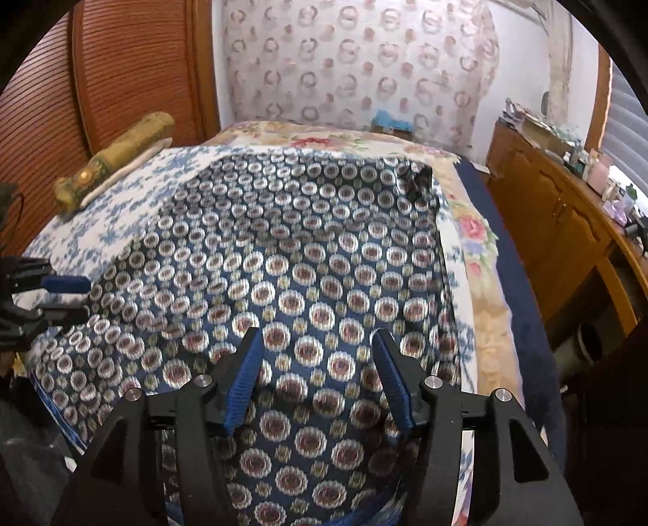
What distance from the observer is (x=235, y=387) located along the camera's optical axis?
75 millimetres

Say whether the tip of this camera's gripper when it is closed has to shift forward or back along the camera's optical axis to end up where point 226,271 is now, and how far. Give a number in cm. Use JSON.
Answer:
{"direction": "forward", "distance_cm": 4.7}

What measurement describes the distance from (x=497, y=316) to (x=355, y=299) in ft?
1.646

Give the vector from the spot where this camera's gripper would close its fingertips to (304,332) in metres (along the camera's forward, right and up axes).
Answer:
(0.015, -0.009, -0.002)

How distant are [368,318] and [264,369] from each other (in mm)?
70

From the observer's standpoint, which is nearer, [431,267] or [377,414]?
[377,414]

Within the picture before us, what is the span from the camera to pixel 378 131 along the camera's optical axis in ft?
5.319

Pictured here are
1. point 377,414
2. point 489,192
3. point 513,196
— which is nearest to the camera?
point 377,414

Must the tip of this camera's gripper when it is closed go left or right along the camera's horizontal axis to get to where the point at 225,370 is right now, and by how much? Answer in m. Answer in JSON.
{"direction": "left", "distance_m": 0.035}

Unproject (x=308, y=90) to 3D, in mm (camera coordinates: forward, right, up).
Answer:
(1661, -81, 1456)

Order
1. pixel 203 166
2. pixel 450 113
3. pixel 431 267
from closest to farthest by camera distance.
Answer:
pixel 431 267 < pixel 203 166 < pixel 450 113

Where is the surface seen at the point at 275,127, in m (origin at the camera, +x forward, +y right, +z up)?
(1.298, -0.254, 0.839)

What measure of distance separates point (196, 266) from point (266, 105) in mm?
2193

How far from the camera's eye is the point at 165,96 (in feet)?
2.710

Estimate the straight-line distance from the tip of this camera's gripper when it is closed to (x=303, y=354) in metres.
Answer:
0.017

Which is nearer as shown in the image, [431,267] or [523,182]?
[431,267]

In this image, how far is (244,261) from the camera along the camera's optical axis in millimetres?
181

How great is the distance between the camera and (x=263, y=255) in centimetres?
18.6

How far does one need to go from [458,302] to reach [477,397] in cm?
12.2

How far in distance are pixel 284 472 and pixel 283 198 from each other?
0.741ft

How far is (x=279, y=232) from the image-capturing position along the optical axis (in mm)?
207

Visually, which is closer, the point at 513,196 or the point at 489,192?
the point at 489,192

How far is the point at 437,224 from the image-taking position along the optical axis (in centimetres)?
24.3

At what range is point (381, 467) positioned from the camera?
0.092m

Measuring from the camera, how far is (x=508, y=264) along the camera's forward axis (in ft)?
1.928

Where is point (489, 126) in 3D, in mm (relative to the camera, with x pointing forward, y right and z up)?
(1442, 1406, 1170)

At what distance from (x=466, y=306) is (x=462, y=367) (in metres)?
0.055
